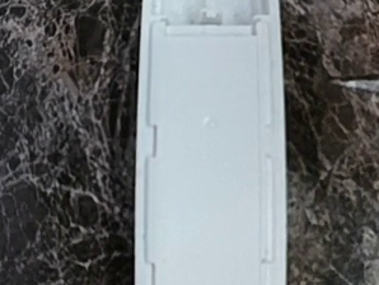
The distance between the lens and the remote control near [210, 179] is 8 cm.
